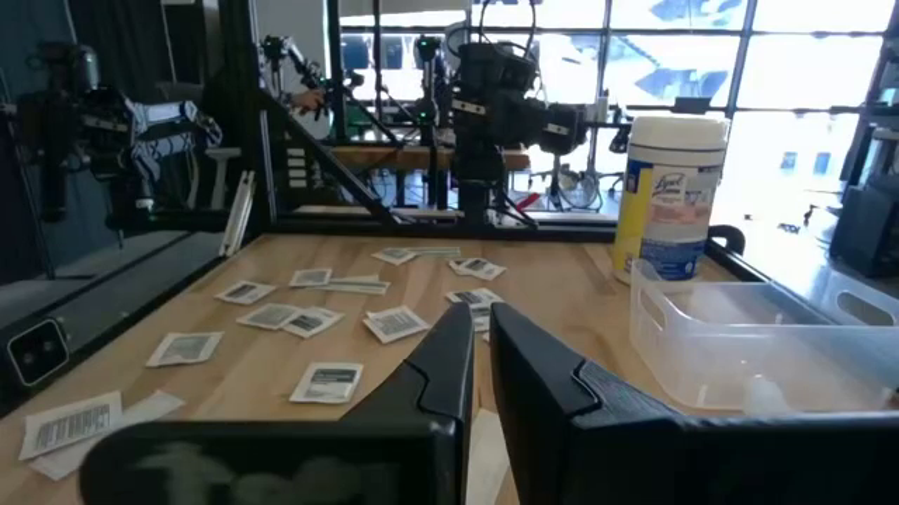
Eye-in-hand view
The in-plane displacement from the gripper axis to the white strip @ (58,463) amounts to 26.9 cm to the left and 18.4 cm down.
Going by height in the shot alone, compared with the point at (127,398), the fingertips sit higher.
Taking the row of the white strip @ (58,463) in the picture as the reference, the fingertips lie above it.
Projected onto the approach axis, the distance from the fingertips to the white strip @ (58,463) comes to 13.5 cm.
